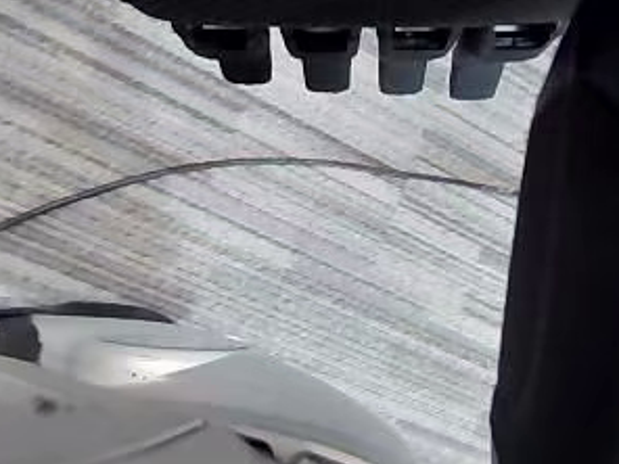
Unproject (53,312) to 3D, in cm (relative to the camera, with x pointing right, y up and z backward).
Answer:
(-22.9, -7.1, -59.5)

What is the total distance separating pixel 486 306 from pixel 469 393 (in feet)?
0.336

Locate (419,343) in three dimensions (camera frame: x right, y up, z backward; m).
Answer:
(0.124, -0.126, -0.706)

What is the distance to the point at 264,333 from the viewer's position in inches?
25.78

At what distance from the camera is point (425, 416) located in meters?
0.707

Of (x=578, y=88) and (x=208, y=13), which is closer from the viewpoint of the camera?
(x=578, y=88)

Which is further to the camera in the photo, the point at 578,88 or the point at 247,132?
the point at 247,132

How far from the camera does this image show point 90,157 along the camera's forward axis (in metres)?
0.597

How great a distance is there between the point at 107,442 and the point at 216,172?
1.608 ft

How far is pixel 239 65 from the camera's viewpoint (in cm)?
11.6

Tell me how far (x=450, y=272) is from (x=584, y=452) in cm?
68.2

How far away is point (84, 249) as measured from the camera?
0.600m

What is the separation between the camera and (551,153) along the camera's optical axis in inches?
2.11

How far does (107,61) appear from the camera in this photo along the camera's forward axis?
1.981ft

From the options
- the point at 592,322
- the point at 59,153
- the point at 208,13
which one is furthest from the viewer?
the point at 59,153

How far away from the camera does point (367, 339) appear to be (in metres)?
0.687

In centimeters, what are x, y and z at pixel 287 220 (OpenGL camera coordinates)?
(-2.3, 1.3, -66.0)

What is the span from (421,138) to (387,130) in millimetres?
43

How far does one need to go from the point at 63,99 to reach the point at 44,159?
5.8 centimetres

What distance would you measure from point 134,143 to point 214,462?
20.43 inches

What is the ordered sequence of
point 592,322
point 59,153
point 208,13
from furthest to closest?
point 59,153
point 208,13
point 592,322

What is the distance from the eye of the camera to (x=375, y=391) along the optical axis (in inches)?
27.16

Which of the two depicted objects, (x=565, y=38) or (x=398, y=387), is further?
(x=398, y=387)
